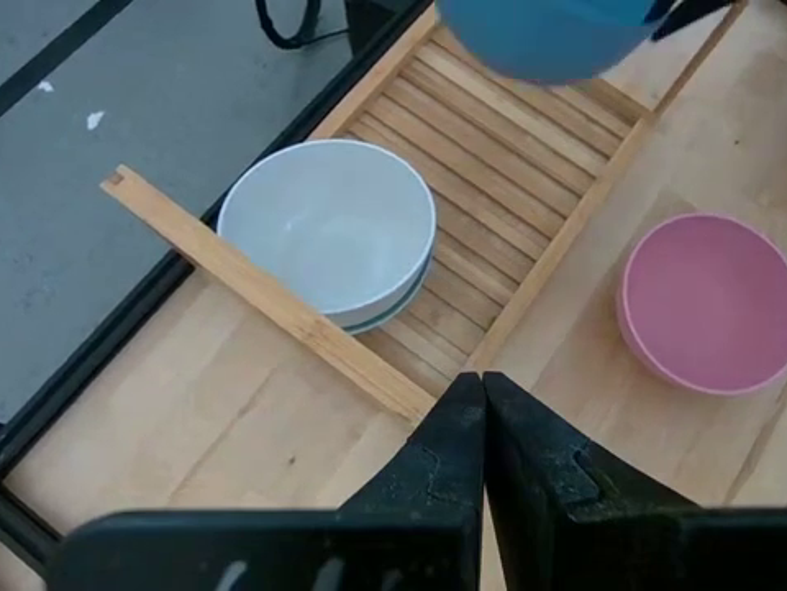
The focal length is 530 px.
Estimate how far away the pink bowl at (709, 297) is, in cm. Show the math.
Actual span ~ 14.4 cm
Edges: (690, 387), (736, 222)
Span in pixels = sqrt((736 - 690)**2 + (387 - 222)**2) = 171 px
Depth = focal length * actual span / span in pixels = 530 * 14.4 / 171 = 44.6 cm
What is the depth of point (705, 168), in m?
0.531
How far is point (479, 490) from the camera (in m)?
0.062
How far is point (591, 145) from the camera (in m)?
0.525
